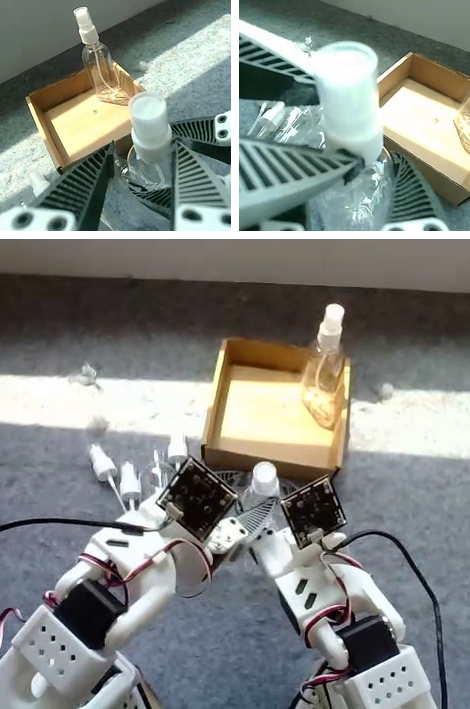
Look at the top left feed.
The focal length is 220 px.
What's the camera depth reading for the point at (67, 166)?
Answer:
approximately 9.8 inches
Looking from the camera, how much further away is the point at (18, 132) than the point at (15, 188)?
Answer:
approximately 2.4 inches
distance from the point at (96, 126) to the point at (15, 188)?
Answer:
approximately 5.3 inches
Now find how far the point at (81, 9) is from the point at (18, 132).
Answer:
approximately 8.2 inches
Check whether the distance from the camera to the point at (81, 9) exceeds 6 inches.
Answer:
yes
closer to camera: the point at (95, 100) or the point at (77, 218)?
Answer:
the point at (77, 218)
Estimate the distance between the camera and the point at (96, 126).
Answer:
approximately 13.0 inches
